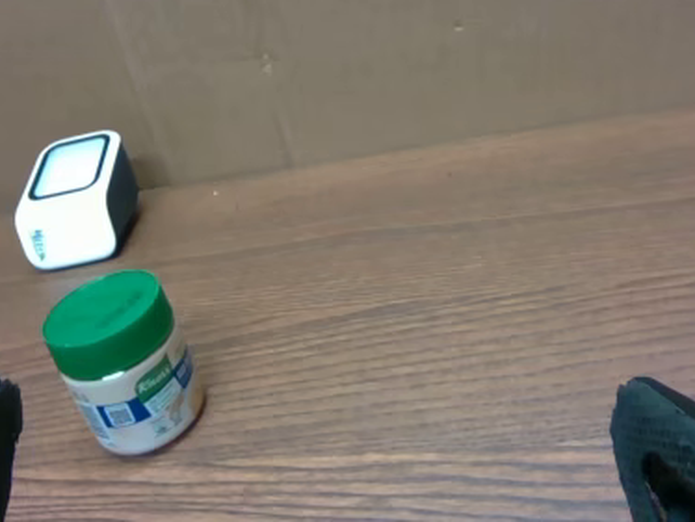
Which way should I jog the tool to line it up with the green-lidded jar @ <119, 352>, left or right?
left
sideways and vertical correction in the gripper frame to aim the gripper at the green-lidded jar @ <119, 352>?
10.6 cm to the left and 13.3 cm down
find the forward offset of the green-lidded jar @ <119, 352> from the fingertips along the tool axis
roughly 17.0 cm
